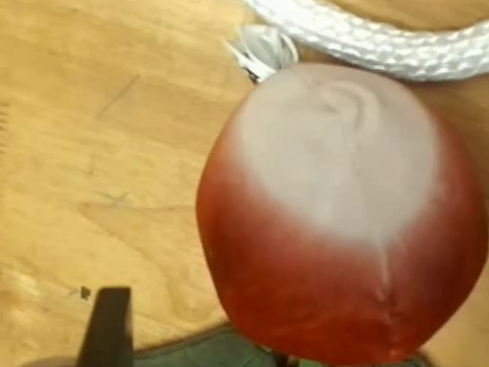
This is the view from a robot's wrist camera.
- To pick up the toy radish at (342, 214), how wide is it across? I need it in cm. Roughly is fine. Leave out the unit.
= 8
- Find the depth of the toy radish at (342, 214). I need it in cm. Roughly is fine. Leave out the unit.
= 17
